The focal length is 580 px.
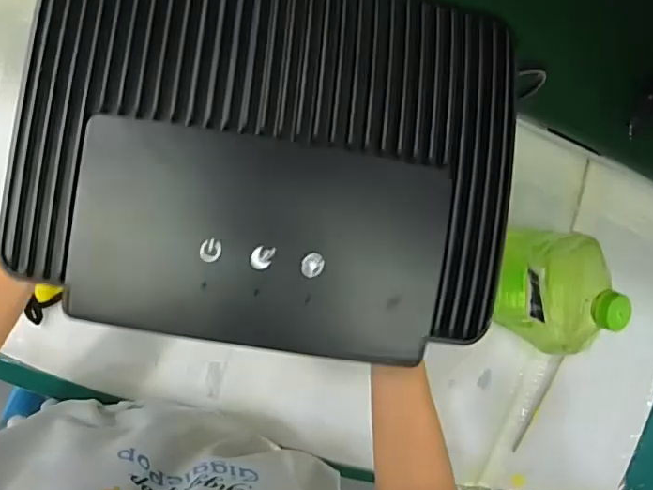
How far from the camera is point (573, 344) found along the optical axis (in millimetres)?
488

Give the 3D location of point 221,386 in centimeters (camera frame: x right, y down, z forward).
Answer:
(-10.3, 14.4, 57.1)

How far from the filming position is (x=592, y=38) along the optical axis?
2.391ft

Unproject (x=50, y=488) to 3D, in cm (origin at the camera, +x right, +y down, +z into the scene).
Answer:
(-14.1, 13.5, 26.6)

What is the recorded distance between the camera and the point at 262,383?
593 mm

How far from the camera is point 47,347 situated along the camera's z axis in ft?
1.746

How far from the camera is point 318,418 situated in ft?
1.993

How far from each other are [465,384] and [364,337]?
460 mm

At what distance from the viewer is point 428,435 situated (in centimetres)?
37.9

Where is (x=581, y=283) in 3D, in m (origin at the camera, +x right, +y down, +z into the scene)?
(0.234, 0.034, 0.483)

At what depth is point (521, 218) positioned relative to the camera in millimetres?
599

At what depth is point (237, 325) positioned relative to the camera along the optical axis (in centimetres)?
20.0

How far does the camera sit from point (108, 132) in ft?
0.609
